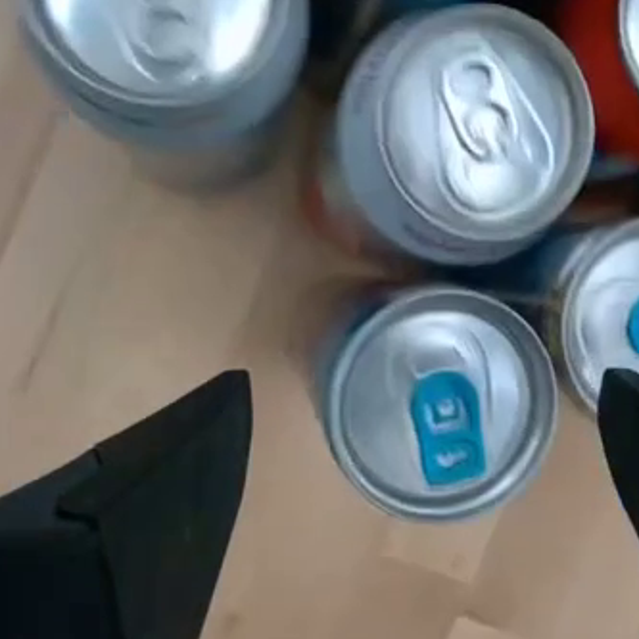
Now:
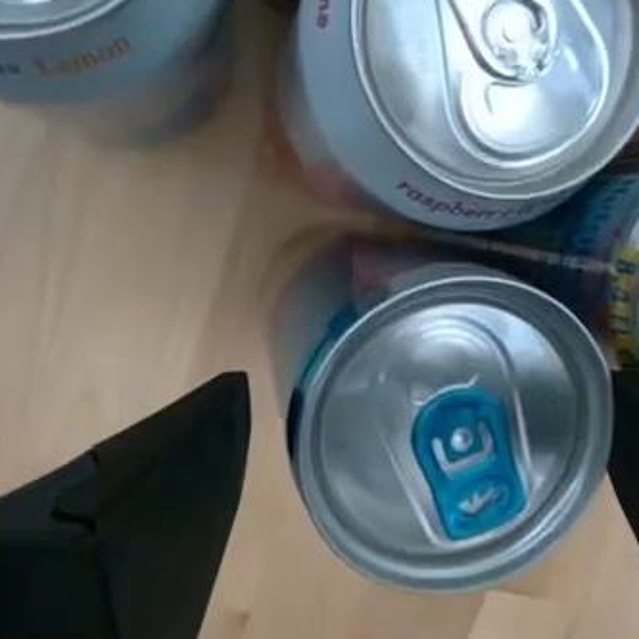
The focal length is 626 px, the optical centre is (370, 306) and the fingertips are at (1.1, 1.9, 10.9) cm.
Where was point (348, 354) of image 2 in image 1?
[367, 341]
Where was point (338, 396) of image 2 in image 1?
[359, 371]
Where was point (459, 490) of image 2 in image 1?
[439, 447]
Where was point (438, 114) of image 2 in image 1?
[430, 179]
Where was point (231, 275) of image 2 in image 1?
[257, 303]
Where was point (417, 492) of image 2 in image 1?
[409, 445]
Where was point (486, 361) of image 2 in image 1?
[463, 353]
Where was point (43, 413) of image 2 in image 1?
[89, 403]
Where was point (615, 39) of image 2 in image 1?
[558, 137]
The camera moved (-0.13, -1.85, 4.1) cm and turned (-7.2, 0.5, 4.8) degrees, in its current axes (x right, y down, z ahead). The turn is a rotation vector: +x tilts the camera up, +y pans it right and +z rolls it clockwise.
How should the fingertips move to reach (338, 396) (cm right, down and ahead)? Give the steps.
In image 1: (359, 371)
Lens distortion: small
Corrected for the turn = (359, 371) rotated by (7.2, -0.5, -4.8) degrees = (356, 293)
Parallax in y = 293 − 396 = -103 px
Pixels from centre = 293 − 306 = -13 px
Depth = (focal length × move down − pixels from centre × move ahead) ÷ parallax = (626 × (-1.85) − (-13) × 4.1) ÷ (-103) = (-1158.1 − (-53.3)) ÷ (-103) = -1104.8 ÷ (-103) = 10.7 cm
Right of the camera = (x − centre x) × depth ÷ focal length = (338 − 370) × 10.7 ÷ 626 = -0.5 cm
Down from the camera = (y − centre y) × depth ÷ focal length = (396 − 306) × 10.7 ÷ 626 = 1.5 cm
From the fingertips = (right, down, depth) − fingertips = (-0.5, 1.5, 10.7) − (1.1, 1.9, 10.9) = (-1.6, -0.4, -0.2) cm
Between the fingers? yes
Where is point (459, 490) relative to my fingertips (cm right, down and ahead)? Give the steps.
In image 1: (439, 447)
Lens distortion: small
Corrected for the turn = (439, 447) rotated by (7.2, -0.5, -4.8) degrees = (440, 360)
Parallax in y = 360 − 490 = -130 px
Pixels from centre = 360 − 306 = 54 px
Depth = (focal length × move down − pixels from centre × move ahead) ÷ parallax = (626 × (-1.85) − 54 × 4.1) ÷ (-130) = (-1158.1 − 221.4) ÷ (-130) = -1379.5 ÷ (-130) = 10.6 cm
Right of the camera = (x − centre x) × depth ÷ focal length = (459 − 370) × 10.6 ÷ 626 = 1.5 cm
Down from the camera = (y − centre y) × depth ÷ focal length = (490 − 306) × 10.6 ÷ 626 = 3.1 cm
From the fingertips = (right, down, depth) − fingertips = (1.5, 3.1, 10.6) − (1.1, 1.9, 10.9) = (0.4, 1.2, -0.3) cm
Between the fingers? maybe
